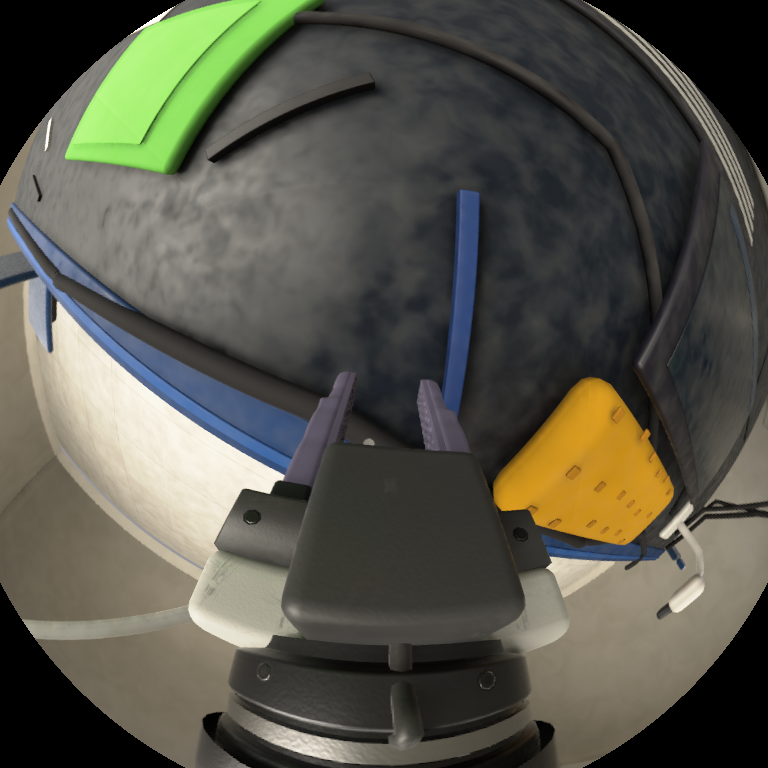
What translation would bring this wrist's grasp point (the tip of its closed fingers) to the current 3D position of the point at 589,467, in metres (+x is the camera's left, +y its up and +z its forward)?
(-0.223, -0.089, 0.045)

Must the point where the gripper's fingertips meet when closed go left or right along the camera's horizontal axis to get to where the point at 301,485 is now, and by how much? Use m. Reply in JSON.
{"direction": "left", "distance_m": 0.027}

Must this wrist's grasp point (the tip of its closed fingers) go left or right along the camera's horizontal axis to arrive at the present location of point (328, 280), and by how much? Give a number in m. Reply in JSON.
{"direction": "left", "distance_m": 0.052}

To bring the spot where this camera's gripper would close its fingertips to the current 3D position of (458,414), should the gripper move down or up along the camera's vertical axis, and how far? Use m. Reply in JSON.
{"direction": "down", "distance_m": 0.030}

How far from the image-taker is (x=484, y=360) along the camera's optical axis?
246 millimetres

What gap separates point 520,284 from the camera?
213 millimetres

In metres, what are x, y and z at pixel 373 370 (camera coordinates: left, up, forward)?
(0.010, 0.013, 0.252)

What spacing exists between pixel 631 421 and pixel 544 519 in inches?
6.24

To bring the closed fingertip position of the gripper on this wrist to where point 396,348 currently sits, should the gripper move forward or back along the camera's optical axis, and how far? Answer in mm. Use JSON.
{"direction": "forward", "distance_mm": 74}

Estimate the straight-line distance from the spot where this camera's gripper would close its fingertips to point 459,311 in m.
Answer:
0.10

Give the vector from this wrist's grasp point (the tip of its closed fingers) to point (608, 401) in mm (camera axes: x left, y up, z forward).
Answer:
(-222, -15, 23)

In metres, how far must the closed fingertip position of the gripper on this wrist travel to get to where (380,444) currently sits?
0.10

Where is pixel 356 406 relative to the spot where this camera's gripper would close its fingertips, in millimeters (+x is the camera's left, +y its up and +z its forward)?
(31, -21, 100)

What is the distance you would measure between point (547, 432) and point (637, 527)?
0.45 meters

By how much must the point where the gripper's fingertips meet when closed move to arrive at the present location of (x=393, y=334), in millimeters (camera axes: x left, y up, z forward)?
(-6, 48, 69)

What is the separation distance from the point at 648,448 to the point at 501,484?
0.775ft

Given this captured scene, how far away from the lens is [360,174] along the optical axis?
0.18m

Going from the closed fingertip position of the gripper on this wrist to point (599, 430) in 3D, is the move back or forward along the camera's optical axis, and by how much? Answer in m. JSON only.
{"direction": "forward", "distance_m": 0.028}

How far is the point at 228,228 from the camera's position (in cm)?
19.3

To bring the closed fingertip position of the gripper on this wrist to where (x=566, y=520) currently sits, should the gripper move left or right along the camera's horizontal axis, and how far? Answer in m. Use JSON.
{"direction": "right", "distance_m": 0.239}
